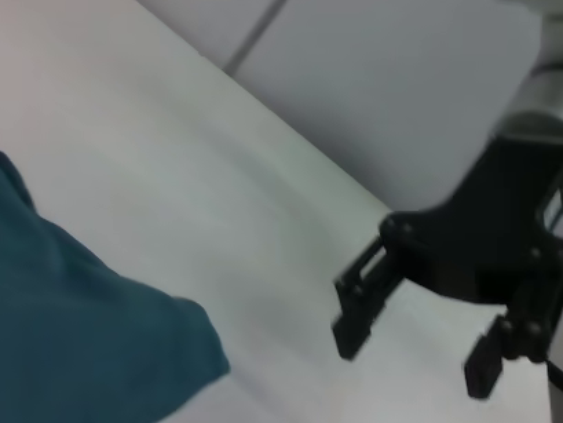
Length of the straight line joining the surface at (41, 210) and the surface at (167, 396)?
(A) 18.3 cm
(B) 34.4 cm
A
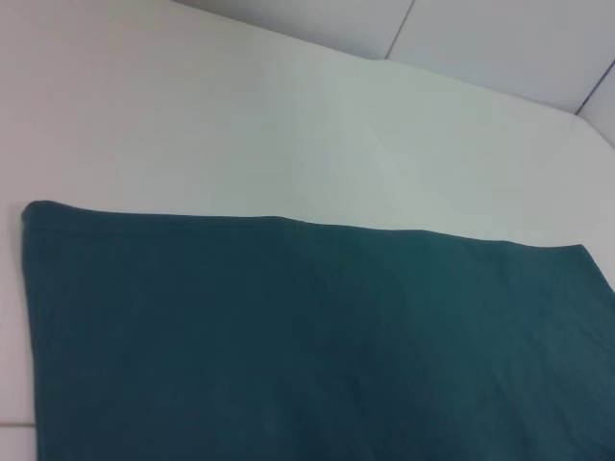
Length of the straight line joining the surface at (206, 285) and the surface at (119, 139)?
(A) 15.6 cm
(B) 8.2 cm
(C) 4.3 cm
A
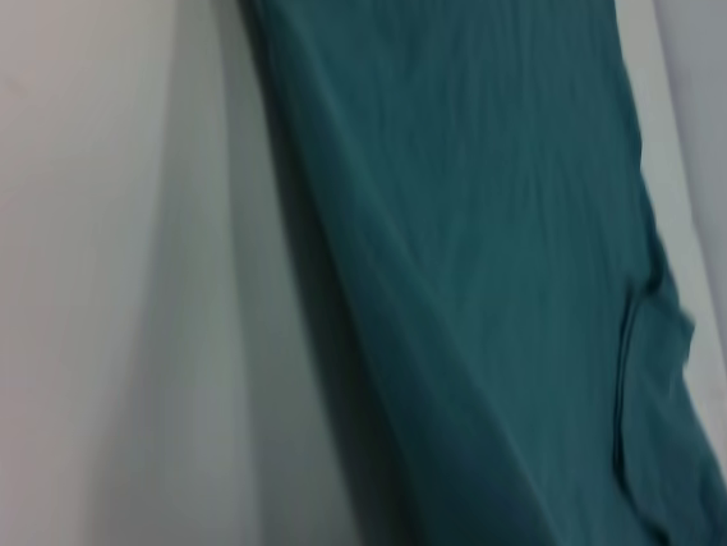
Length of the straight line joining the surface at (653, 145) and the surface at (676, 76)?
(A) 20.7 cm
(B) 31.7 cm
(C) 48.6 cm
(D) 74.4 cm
A
